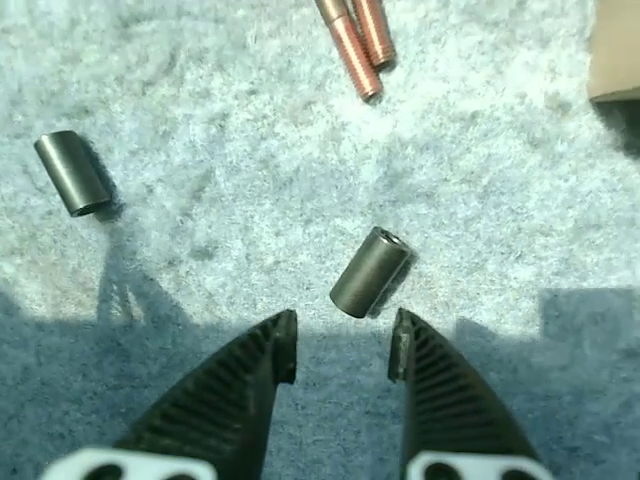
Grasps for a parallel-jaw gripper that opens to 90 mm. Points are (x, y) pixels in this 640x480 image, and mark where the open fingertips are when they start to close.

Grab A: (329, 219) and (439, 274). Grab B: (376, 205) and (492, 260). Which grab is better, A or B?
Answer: A

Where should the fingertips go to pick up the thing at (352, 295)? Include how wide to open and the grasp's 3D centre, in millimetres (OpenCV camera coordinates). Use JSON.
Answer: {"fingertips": [[329, 242], [412, 297]], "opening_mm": 40, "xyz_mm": [16, 12, 183]}

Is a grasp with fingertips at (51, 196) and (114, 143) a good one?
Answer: Yes

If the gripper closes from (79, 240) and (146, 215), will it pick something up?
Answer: No

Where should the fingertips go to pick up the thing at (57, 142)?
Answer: [[52, 189], [113, 153]]

